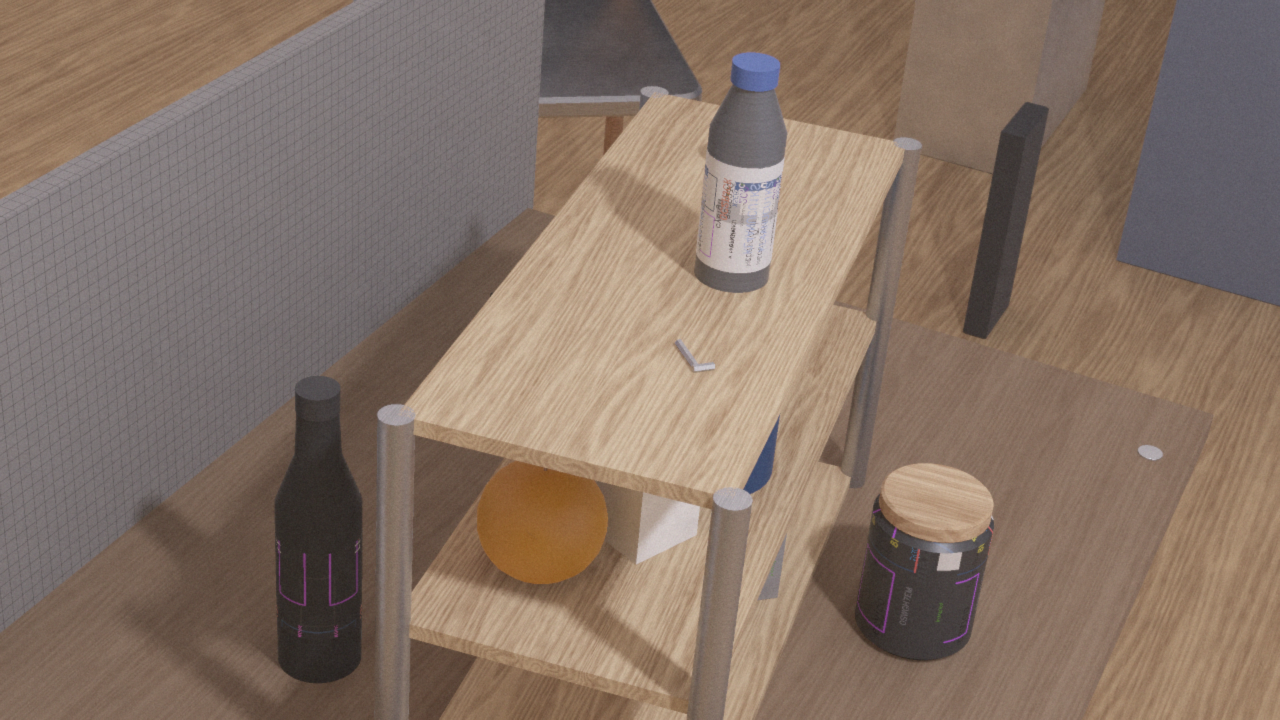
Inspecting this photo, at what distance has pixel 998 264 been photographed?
3.023m

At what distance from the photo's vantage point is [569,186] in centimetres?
342.9

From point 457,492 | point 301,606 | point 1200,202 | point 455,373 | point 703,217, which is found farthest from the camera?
point 1200,202

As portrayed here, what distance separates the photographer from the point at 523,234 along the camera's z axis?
2.008 m

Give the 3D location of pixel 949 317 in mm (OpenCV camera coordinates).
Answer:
(489, -67, 3148)

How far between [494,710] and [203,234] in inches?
17.04

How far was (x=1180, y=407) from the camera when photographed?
182.5cm

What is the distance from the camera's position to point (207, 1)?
3.993m

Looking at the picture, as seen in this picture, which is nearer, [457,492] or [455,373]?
[455,373]

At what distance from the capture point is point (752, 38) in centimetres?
405.2

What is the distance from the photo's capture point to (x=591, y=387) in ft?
3.914

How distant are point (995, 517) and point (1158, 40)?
9.193 feet

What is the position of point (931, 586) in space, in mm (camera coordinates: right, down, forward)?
(212, 164, 1447)

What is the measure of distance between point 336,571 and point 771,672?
0.326 meters

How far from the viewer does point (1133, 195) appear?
3.283 meters

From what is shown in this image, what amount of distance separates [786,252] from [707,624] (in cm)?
31.5

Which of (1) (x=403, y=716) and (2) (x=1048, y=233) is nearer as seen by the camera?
(1) (x=403, y=716)

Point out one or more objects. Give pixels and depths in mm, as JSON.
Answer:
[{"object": "hex key", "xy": [692, 360], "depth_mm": 1219}, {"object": "bottle", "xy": [318, 545], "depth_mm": 1353}]
